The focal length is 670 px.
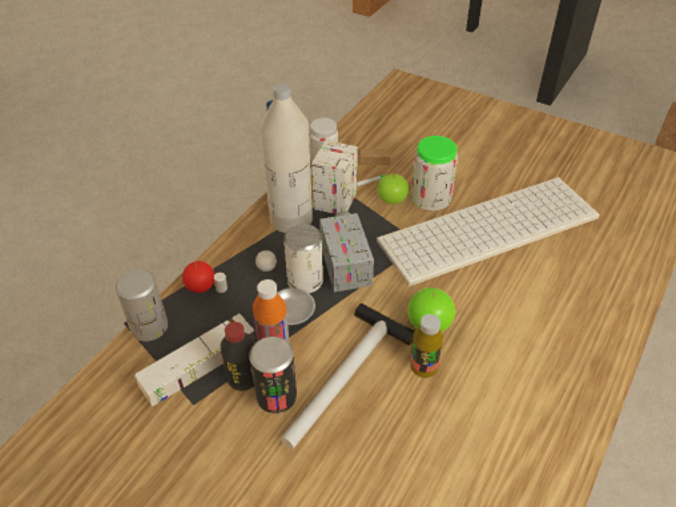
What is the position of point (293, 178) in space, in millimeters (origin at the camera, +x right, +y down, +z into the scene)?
(-84, -140, 1255)

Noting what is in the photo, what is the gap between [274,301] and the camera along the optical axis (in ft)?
3.469

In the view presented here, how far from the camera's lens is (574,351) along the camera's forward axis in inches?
45.52

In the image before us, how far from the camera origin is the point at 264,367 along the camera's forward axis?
3.240ft

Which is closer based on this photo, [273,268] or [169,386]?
[169,386]

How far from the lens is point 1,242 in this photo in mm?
2254

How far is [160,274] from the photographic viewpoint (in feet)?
7.056

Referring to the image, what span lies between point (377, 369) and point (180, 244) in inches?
50.54

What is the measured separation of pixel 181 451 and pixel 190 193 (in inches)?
59.88

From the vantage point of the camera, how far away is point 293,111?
118.0cm

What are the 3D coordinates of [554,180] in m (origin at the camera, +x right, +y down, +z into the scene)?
(0.457, -0.155, 1.442)

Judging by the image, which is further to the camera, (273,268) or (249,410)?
(273,268)

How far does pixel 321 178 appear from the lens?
1337 millimetres

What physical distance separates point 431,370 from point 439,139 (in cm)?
48.3

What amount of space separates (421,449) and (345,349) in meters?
0.216

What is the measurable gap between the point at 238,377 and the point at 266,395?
0.212ft

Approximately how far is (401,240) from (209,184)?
51.64 inches

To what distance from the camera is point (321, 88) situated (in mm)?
2901

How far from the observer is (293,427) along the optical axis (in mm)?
1029

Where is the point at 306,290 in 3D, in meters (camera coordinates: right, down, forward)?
(-0.058, 0.068, 1.232)
